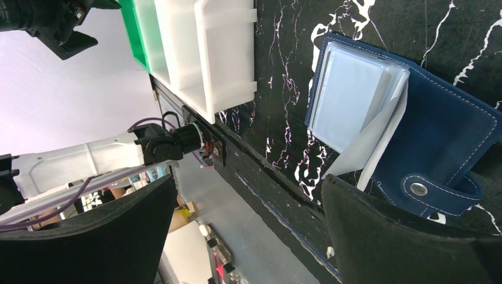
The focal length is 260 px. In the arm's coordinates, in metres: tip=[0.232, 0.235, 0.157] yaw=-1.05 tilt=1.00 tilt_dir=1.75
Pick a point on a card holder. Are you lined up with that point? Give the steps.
Card holder: pixel (447, 131)
Spot straight below the gripper: (378, 118)
Error right in the image ≈ 0.046 m
Error up in the image ≈ 0.006 m, after correcting for the viewing angle (in raw pixels, the point is below the landing spot)
Image right, in the arm's axes = (cos(yaw), sin(yaw)) = (cos(-1.05), sin(-1.05)) = (0.498, -0.867)
Image up, in the arm's axes = (-sin(yaw), cos(yaw)) = (0.867, 0.498)
Move = error right × image right + error up × image up = 0.046 × (0.498, -0.867) + 0.006 × (0.867, 0.498) = (0.028, -0.037) m
New position = tip + move = (0.232, 0.235) + (0.028, -0.037) = (0.260, 0.198) m
Distance to move = √(0.028² + (-0.037)²) = 0.046 m
Lined up (within 0.02 m)? 0.046 ≥ 0.02, so no
